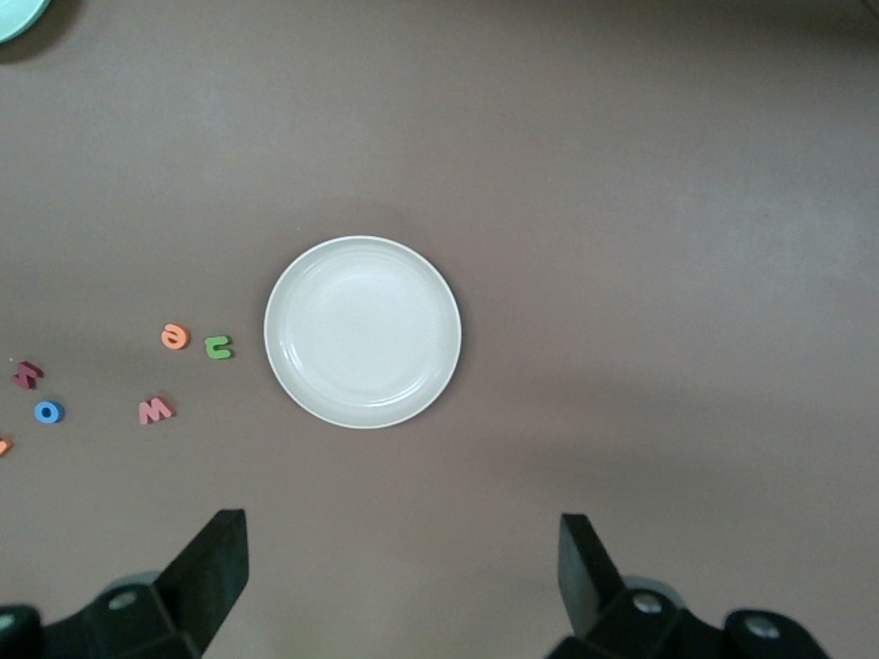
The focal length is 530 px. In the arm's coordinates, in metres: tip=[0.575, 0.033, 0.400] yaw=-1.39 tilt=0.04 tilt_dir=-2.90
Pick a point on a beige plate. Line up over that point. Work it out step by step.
Beige plate: at (363, 334)
Where the gripper would land: (428, 331)
Offset right in the picture ≈ -0.068 m
Offset up in the picture ≈ -0.003 m
Picture right, in the arm's axes = (cos(yaw), sin(yaw)) = (cos(-1.39), sin(-1.39)) = (0.180, -0.984)
Picture up, in the arm's axes = (-sin(yaw), cos(yaw)) = (0.984, 0.180)
Move = offset right * picture right + offset up * picture up = -0.068 * (0.180, -0.984) + (-0.003) * (0.984, 0.180) = (-0.015, 0.066) m
Goal = tip + move = (0.575, 0.033) + (-0.015, 0.066) = (0.560, 0.099) m
Length of the move = sqrt((-0.015)^2 + 0.066^2) = 0.068 m
Lined up to begin with (within 0.02 m)? 0.068 >= 0.02, so no
